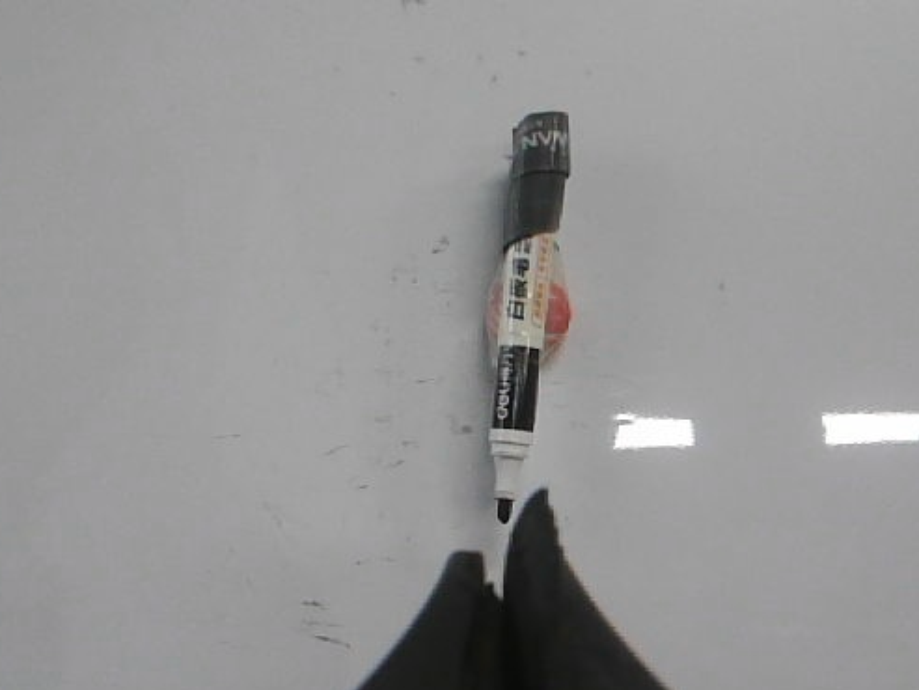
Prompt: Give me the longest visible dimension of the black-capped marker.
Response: My estimate is 13.8cm.

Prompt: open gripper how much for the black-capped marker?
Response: I'd say 1.6cm.

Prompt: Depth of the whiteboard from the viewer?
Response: It's roughly 33.8cm from the lens.

